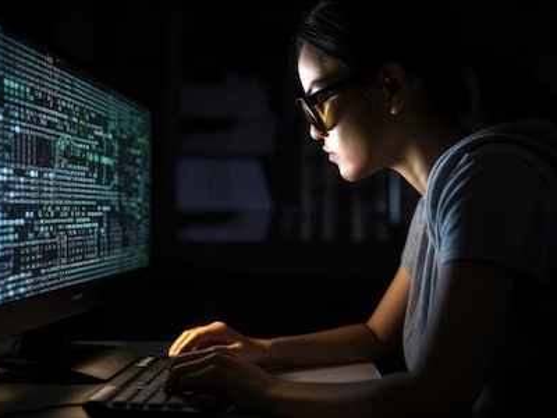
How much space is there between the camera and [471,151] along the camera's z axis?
2.62 ft

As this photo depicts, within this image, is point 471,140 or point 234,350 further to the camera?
point 234,350

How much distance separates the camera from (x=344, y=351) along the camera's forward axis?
3.64ft

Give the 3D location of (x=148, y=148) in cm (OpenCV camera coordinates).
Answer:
(-29, -14, 134)

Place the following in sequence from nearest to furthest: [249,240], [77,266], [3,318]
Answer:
[3,318] < [77,266] < [249,240]

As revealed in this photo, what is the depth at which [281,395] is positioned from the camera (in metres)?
0.73

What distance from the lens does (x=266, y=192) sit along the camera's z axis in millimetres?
2136

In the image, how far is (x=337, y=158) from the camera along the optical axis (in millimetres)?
1071

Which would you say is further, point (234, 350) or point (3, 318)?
point (234, 350)

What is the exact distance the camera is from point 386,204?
204cm

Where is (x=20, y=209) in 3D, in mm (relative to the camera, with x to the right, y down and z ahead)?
(-338, 1, 781)

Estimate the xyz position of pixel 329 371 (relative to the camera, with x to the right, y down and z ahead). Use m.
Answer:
(0.09, 0.27, 1.02)

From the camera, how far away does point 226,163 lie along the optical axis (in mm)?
2111

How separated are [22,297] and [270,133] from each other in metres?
1.41

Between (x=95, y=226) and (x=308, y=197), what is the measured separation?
1160mm

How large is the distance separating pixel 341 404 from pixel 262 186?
148 cm

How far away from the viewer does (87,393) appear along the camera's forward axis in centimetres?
83

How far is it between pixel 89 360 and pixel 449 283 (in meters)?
0.60

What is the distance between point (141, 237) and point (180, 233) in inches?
24.6

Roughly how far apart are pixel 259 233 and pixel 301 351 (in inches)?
40.7

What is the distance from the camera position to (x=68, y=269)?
0.94 m

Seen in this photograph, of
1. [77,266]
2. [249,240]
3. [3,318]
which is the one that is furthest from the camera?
[249,240]

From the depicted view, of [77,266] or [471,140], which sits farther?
[77,266]
